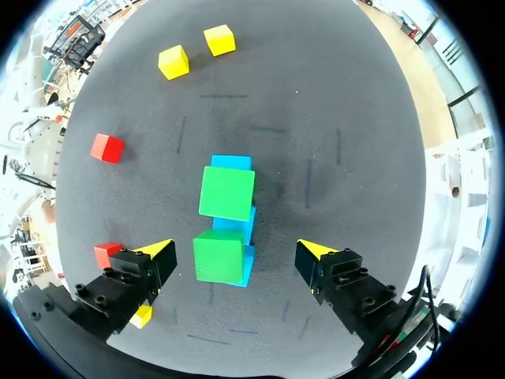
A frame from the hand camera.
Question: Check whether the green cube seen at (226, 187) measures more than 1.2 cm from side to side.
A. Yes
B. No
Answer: A. Yes

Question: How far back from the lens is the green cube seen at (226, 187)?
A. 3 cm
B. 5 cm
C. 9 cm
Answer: C. 9 cm

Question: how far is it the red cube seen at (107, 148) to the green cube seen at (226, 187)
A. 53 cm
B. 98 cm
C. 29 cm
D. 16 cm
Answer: D. 16 cm

